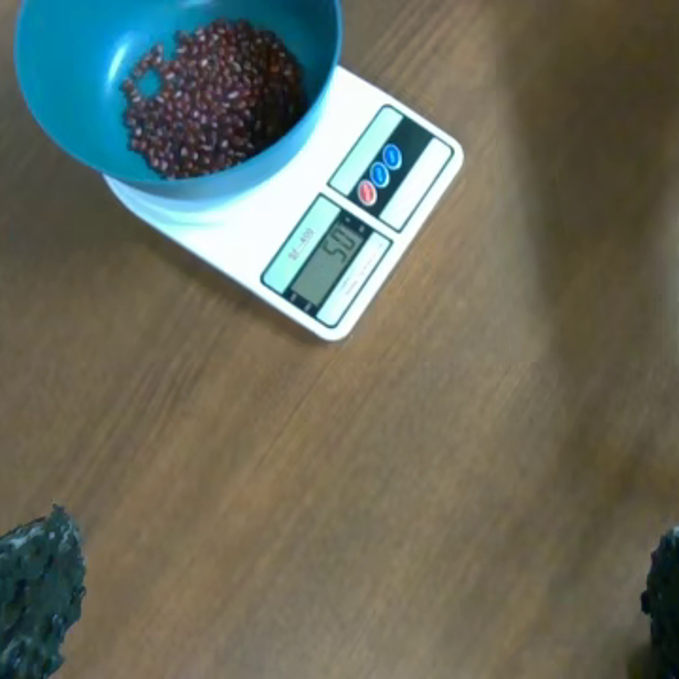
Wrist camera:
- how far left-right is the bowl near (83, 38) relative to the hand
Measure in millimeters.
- Left by 168 mm
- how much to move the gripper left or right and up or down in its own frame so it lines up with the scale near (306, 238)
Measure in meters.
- Left by 0.043 m and down by 0.038 m
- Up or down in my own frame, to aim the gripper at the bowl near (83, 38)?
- Up
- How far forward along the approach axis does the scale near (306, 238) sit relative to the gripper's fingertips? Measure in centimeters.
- 29.7 cm
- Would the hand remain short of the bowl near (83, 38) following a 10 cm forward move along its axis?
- Yes
